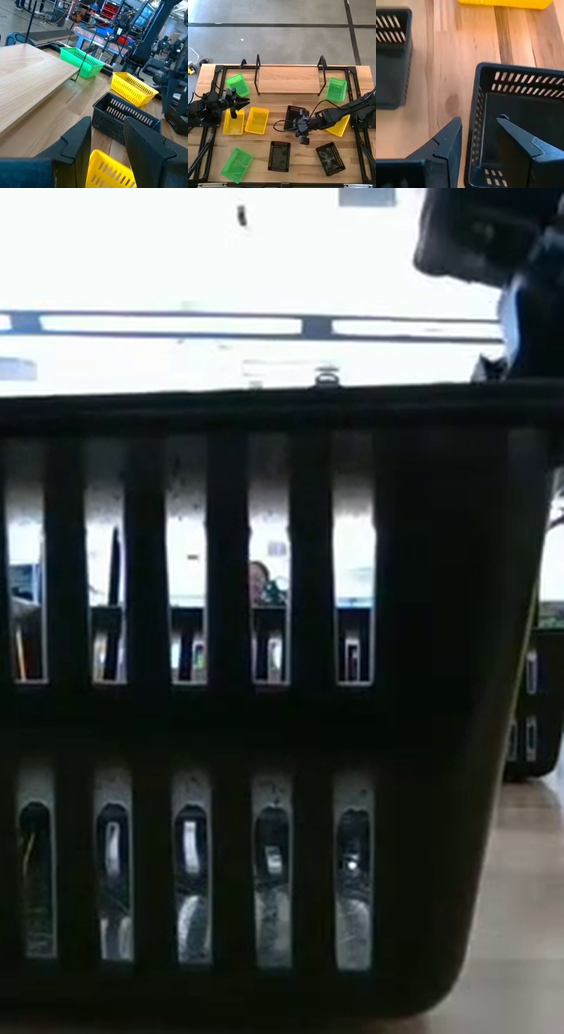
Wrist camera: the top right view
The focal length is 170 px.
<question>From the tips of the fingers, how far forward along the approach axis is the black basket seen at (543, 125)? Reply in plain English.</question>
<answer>Along where the gripper points, the separation between its tips and the black basket seen at (543, 125) is 0.078 meters.</answer>
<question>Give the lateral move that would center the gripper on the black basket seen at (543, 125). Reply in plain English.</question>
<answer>Seen from the wrist camera, the black basket seen at (543, 125) is offset from the fingertips by 0.083 meters right.</answer>
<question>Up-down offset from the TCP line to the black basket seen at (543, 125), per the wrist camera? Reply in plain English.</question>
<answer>In the eye-in-hand camera, the up/down gap between the gripper's aim and the black basket seen at (543, 125) is 0.048 meters down.</answer>
